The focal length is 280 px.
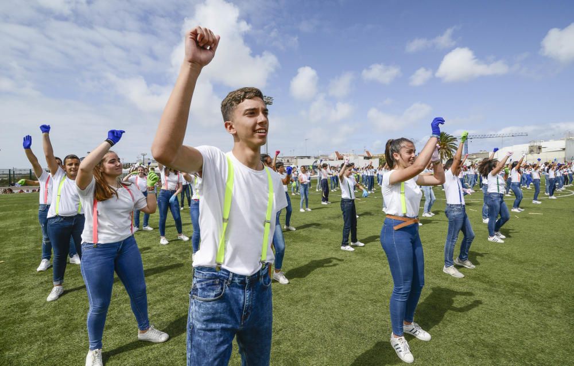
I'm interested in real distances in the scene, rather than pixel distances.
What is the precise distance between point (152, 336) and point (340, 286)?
3.22 m

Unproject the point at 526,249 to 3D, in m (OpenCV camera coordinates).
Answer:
(6.36, 1.76, 7.34)

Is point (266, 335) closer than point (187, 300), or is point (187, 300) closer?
point (266, 335)

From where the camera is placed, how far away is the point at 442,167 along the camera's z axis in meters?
4.01

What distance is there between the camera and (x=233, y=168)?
1683 mm

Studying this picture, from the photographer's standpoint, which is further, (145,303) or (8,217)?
(8,217)

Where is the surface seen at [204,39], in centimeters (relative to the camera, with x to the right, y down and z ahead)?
(-39, -67, 129)

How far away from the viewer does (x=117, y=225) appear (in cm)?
332

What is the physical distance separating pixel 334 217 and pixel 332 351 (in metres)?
9.32

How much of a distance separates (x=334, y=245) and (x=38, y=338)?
21.1ft

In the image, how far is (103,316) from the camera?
10.5 ft

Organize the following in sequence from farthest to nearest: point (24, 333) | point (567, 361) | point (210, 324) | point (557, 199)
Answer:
point (557, 199), point (24, 333), point (567, 361), point (210, 324)

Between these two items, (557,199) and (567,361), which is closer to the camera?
(567,361)

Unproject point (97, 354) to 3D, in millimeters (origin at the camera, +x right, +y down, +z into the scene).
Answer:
(-2191, 1986, 3197)

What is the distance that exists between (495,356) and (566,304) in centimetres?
236

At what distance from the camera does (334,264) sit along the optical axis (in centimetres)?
643

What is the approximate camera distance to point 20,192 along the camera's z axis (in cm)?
2881

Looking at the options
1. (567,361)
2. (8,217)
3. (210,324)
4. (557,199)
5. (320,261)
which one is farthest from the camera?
(557,199)

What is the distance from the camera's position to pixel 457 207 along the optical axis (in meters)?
5.78

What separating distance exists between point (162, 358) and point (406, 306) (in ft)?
10.2

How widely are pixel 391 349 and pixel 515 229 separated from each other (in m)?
8.99

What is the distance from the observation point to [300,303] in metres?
4.65

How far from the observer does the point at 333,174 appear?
25.8 meters
